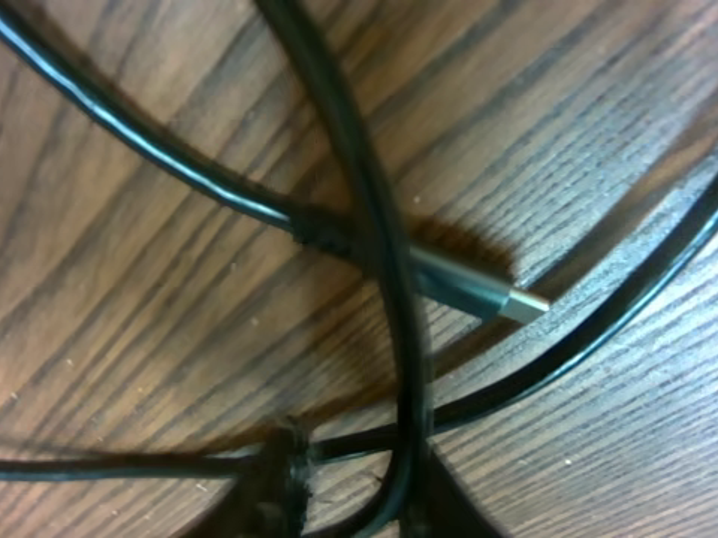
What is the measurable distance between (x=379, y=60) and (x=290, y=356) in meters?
0.06

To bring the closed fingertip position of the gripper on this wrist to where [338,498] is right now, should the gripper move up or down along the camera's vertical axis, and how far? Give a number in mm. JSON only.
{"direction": "down", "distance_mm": 24}

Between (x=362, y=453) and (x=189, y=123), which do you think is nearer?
(x=189, y=123)

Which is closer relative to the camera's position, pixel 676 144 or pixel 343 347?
pixel 676 144

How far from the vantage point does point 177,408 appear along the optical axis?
113mm

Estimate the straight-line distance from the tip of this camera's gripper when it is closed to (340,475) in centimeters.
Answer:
3.0

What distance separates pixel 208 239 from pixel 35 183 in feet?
0.11

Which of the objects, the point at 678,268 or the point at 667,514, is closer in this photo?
the point at 678,268

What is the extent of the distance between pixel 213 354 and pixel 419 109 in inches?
2.58

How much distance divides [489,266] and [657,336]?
36 millimetres

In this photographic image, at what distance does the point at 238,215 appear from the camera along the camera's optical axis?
0.285 feet

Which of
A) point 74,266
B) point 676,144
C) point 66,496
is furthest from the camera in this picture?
point 66,496

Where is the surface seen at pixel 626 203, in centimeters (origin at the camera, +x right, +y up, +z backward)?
(4.4, 1.1, -7.9)

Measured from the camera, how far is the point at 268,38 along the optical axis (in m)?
0.07

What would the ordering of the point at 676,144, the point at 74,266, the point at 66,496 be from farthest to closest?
the point at 66,496 > the point at 74,266 > the point at 676,144

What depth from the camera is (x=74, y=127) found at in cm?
8.2

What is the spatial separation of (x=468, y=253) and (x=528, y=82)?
0.097ft

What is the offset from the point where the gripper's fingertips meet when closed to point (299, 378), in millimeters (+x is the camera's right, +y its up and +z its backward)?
(-12, 11, -9)

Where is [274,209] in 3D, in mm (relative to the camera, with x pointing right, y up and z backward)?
(-15, 10, -84)

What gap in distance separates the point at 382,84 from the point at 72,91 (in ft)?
0.16

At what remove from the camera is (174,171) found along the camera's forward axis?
0.08 meters

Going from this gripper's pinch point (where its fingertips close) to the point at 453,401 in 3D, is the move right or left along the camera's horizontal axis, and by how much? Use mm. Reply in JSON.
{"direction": "right", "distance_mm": 21}

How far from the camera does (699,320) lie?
0.291 ft

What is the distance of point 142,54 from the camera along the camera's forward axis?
7.5cm

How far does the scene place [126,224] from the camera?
0.09 m

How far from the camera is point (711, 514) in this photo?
114 millimetres

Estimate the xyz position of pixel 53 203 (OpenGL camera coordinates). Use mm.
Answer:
(-57, 12, -89)
